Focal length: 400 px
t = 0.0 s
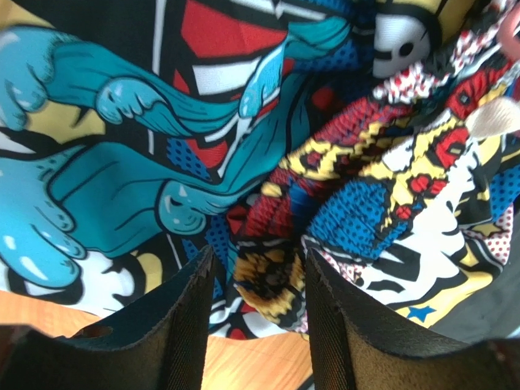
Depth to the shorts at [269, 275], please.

About 6.2 inches

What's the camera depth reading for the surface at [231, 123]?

About 5.0 inches

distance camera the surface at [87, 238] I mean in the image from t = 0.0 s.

About 5.9 inches

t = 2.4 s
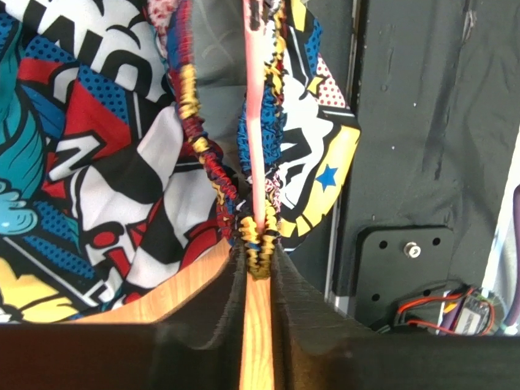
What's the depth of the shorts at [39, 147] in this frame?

About 7.7 inches

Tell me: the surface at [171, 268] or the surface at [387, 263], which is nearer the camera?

The surface at [171, 268]

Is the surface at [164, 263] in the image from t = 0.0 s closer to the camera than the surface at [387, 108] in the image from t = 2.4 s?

Yep

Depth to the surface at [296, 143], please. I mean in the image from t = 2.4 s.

About 7.9 inches

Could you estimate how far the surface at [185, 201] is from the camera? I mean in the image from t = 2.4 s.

About 8.7 inches

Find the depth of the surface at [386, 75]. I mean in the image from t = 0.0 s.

About 5.5 inches

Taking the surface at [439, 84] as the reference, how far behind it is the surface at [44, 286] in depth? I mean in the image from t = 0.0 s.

About 1.3 inches

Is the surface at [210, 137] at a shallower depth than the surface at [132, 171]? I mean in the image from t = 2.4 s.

Yep

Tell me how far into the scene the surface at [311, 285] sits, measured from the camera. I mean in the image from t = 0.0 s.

About 4.8 inches

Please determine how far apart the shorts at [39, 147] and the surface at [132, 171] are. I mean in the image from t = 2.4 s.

About 1.8 inches

